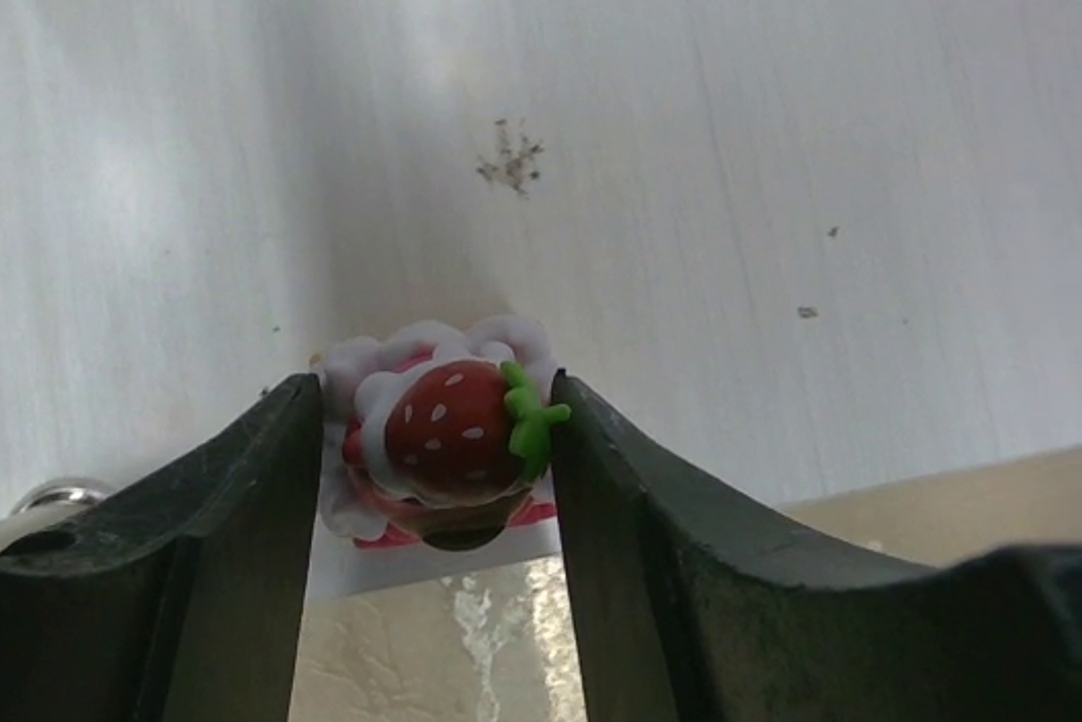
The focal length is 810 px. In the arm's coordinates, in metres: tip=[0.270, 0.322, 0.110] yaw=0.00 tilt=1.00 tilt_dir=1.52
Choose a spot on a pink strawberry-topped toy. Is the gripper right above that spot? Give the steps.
Pink strawberry-topped toy: at (441, 413)
Spot straight below the gripper: (434, 388)
Gap right in the picture ≈ -0.001 m
Gap up in the picture ≈ -0.004 m
Picture right, in the arm's axes = (cos(yaw), sin(yaw)) = (cos(0.00), sin(0.00)) = (1.000, 0.000)
Picture up, in the arm's axes = (-sin(yaw), cos(yaw)) = (0.000, 1.000)
Move = gap right * picture right + gap up * picture up = -0.001 * (1.000, 0.000) + (-0.004) * (0.000, 1.000) = (-0.001, -0.004) m
New position = tip + move = (0.270, 0.322) + (-0.001, -0.004) = (0.269, 0.318) m
Length of the move = sqrt((-0.001)^2 + (-0.004)^2) = 0.004 m
Lined up (within 0.02 m)? 0.004 < 0.02, so yes
